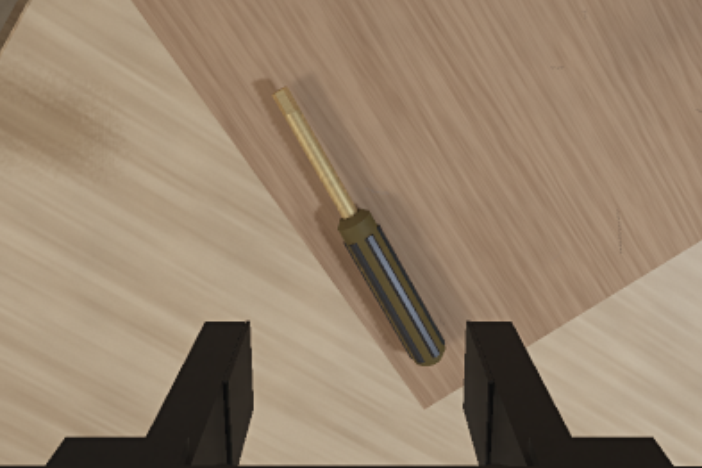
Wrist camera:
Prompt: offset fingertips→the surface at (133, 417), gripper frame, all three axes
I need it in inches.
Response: 4.0 inches to the left, 4.0 inches down and 4.8 inches forward in the hand's frame.

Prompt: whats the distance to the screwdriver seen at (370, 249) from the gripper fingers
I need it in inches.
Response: Distance is 4.4 inches.

